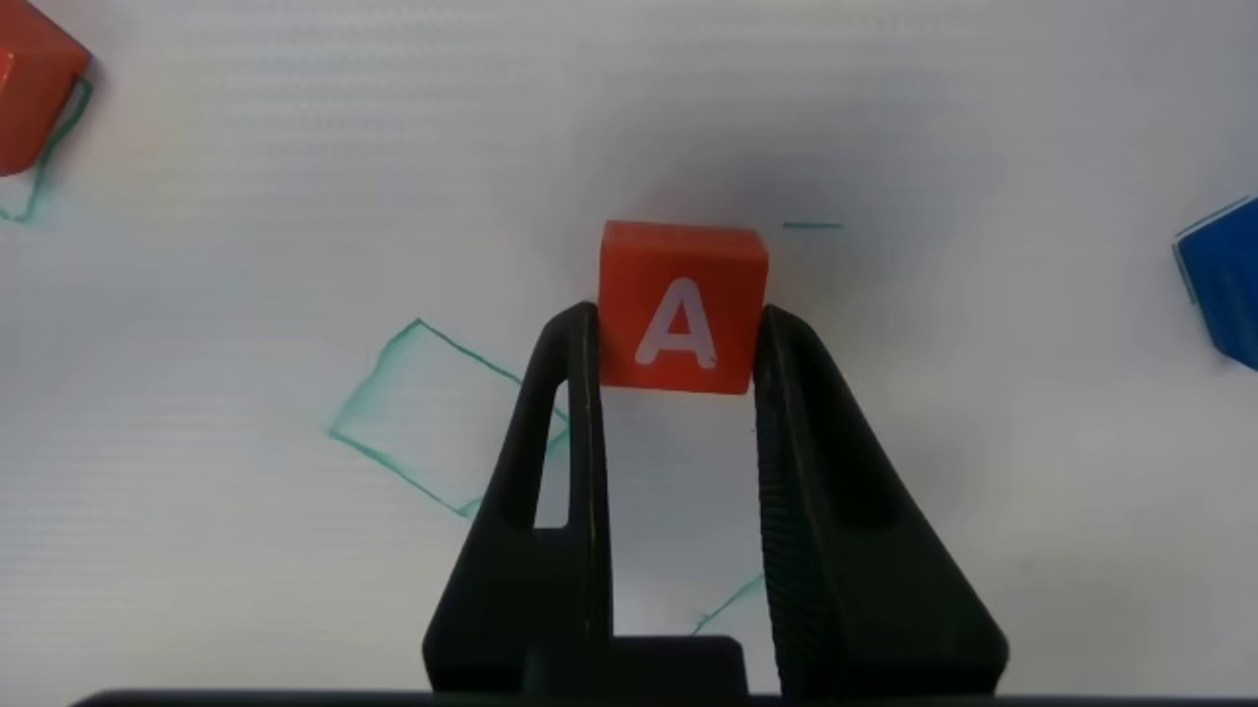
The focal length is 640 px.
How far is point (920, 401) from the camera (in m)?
0.140
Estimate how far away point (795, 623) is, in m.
0.085
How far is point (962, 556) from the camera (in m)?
0.161
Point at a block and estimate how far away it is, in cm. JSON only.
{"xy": [683, 273], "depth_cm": 11.5}
